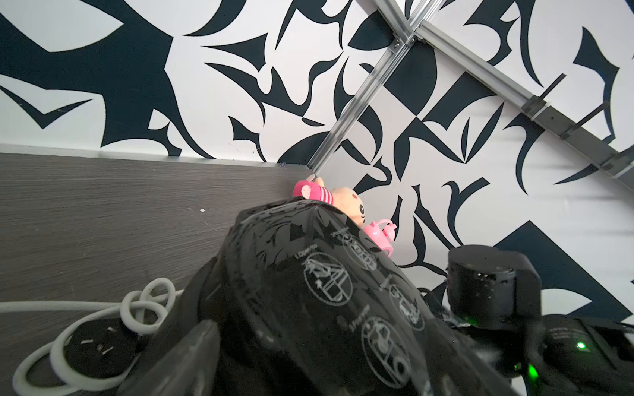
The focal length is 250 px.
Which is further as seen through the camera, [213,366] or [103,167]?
[103,167]

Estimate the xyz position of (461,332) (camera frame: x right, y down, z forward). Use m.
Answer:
(0.138, 0.121, 0.243)

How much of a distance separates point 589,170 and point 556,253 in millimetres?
163

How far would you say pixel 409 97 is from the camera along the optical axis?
2.170 feet

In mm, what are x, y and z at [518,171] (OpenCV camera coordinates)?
(435, -53, 542)

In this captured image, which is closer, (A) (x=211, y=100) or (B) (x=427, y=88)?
(A) (x=211, y=100)

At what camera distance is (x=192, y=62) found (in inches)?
15.22

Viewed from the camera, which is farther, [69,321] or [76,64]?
[76,64]

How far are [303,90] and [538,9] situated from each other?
1.666 feet

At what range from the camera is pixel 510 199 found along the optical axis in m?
0.552

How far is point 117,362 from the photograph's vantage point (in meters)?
0.210

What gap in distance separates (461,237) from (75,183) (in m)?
0.728

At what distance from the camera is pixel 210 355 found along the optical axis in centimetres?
8.9

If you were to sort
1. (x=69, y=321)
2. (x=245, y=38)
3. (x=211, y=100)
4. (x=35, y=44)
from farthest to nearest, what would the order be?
(x=211, y=100) → (x=245, y=38) → (x=35, y=44) → (x=69, y=321)

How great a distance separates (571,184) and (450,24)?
0.422 metres

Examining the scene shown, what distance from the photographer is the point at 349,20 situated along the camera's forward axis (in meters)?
0.517

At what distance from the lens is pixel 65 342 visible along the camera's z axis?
0.206 metres

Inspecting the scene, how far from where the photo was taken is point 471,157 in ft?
1.933

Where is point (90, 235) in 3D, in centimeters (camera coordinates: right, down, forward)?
(-25.8, 4.0, 28.3)

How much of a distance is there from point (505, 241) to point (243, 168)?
0.606 meters

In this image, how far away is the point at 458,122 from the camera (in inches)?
23.59

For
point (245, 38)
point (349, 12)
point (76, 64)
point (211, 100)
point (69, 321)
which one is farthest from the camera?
point (349, 12)

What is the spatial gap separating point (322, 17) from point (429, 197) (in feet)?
1.509
